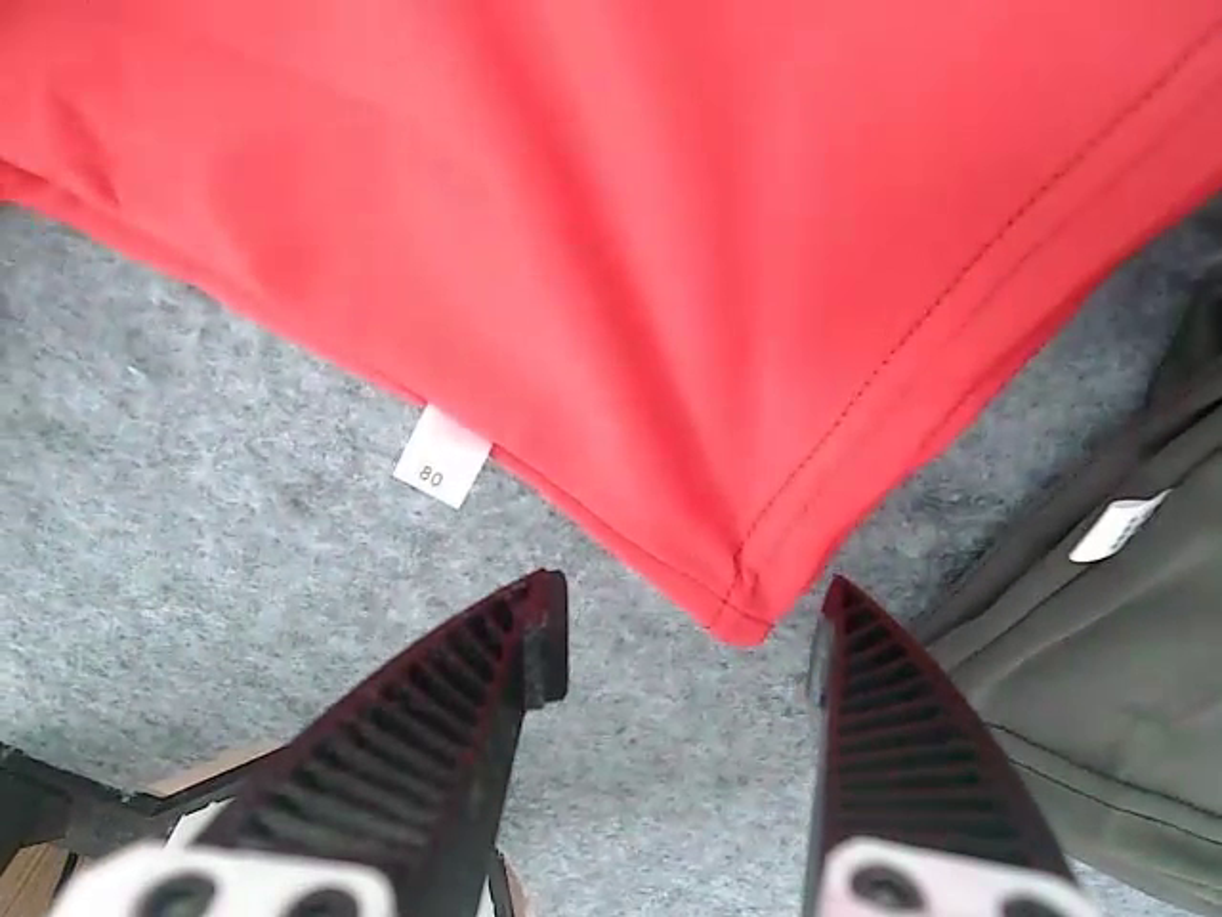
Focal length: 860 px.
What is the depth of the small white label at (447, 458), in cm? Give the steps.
Actual size ≈ 1.7 cm
Edges: (408, 439), (479, 474)
Size in pixels = sqrt((479 - 408)^2 + (474 - 439)^2) = 79 px
Depth = focal length * actual size / size in pixels = 860 * 1.7 / 79 = 18.5 cm
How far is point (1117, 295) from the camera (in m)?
0.16
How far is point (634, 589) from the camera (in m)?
0.21
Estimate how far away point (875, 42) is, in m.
0.14
